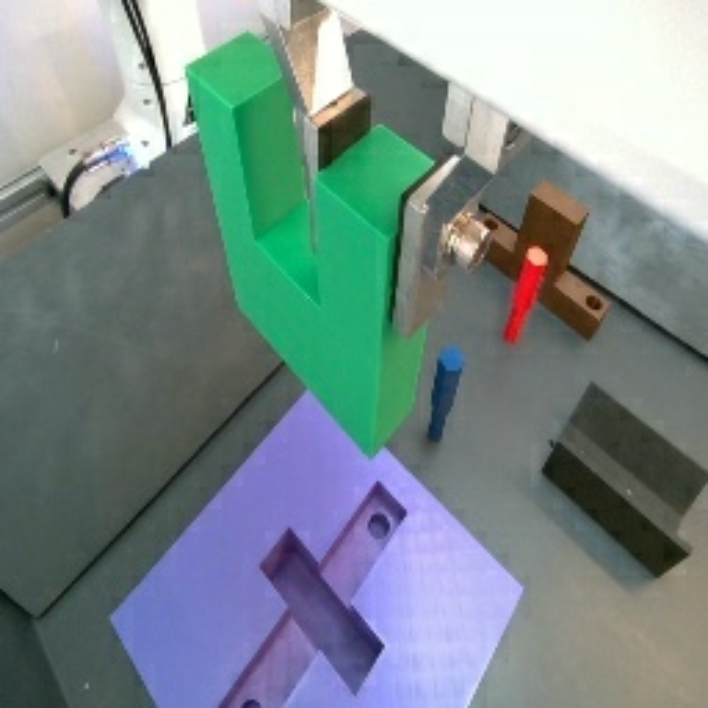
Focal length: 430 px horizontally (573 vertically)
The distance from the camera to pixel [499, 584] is 341 millimeters.
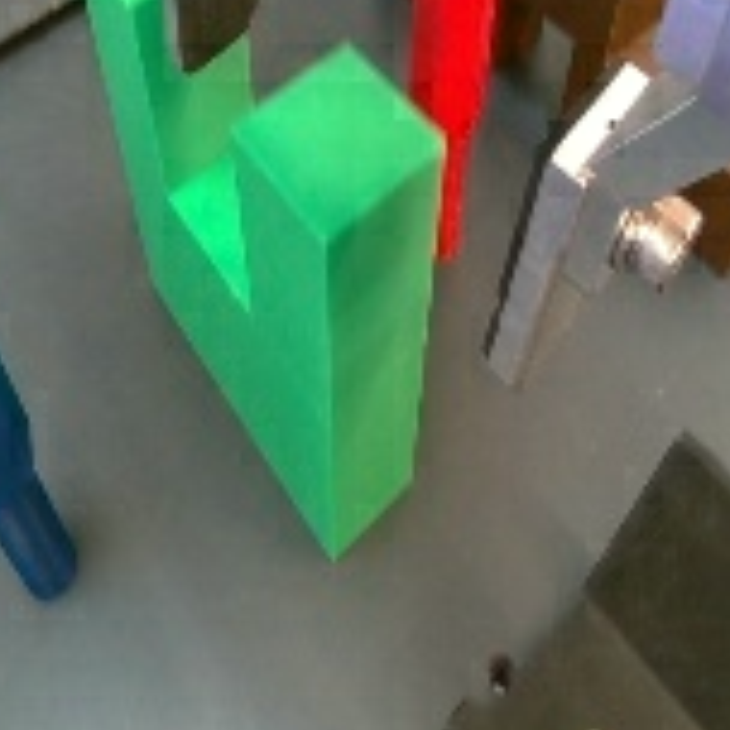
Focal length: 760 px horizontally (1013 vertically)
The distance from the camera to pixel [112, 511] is 216 millimeters.
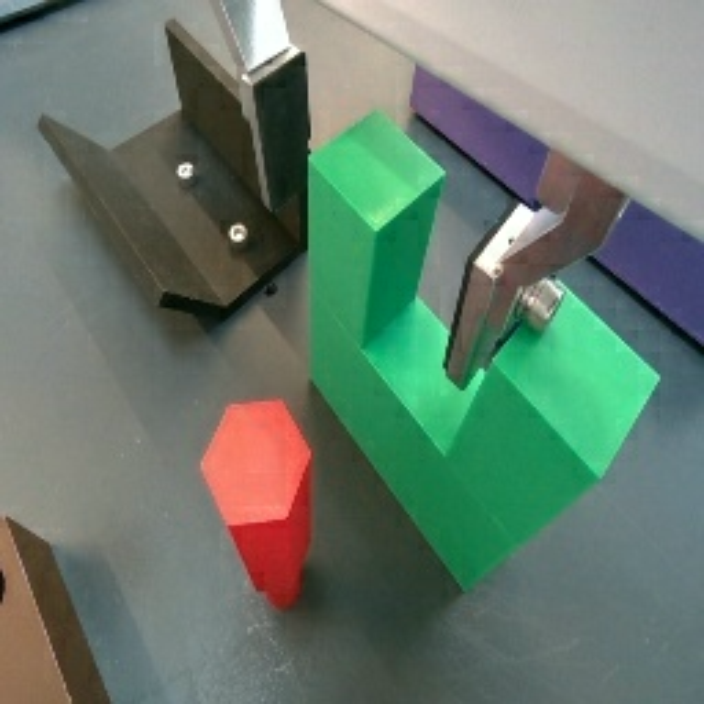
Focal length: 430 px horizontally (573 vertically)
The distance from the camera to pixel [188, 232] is 237 millimeters.
